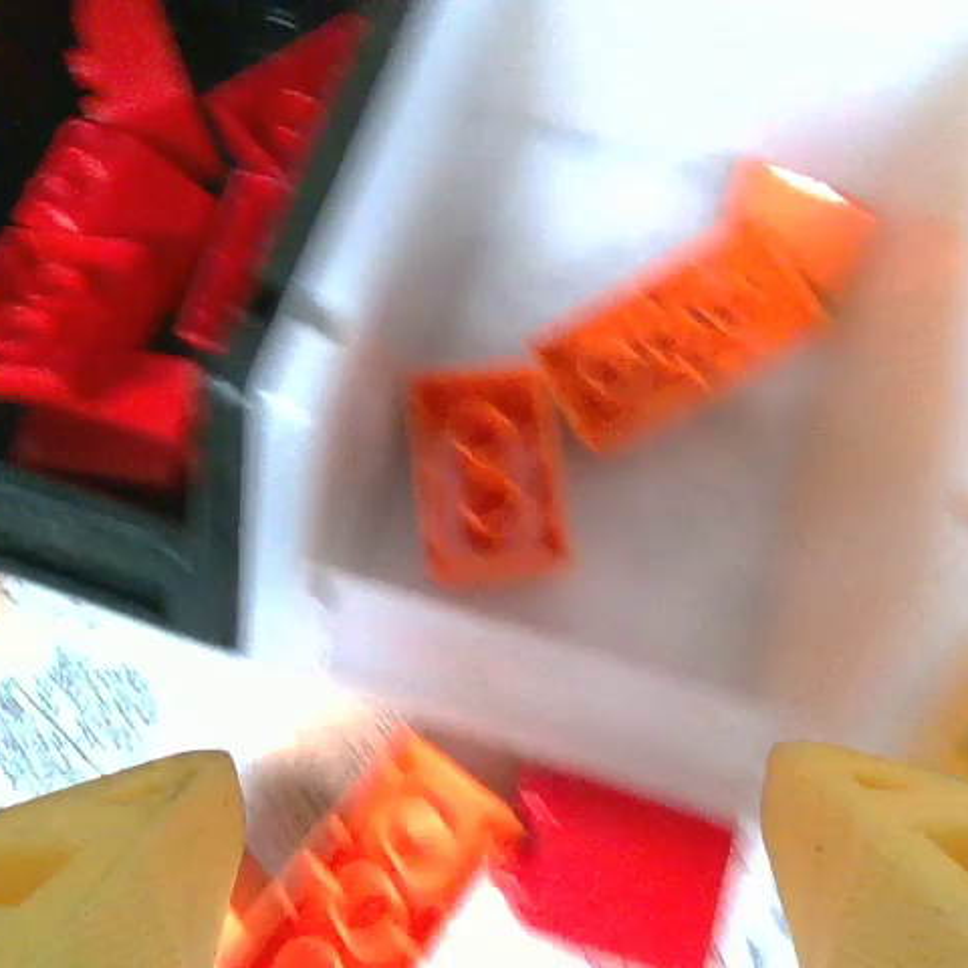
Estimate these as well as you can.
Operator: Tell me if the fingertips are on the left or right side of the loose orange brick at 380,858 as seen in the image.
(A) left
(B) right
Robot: B
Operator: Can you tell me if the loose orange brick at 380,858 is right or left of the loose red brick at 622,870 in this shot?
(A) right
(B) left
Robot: B
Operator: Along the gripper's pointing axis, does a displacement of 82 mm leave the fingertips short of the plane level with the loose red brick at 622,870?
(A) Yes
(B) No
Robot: B
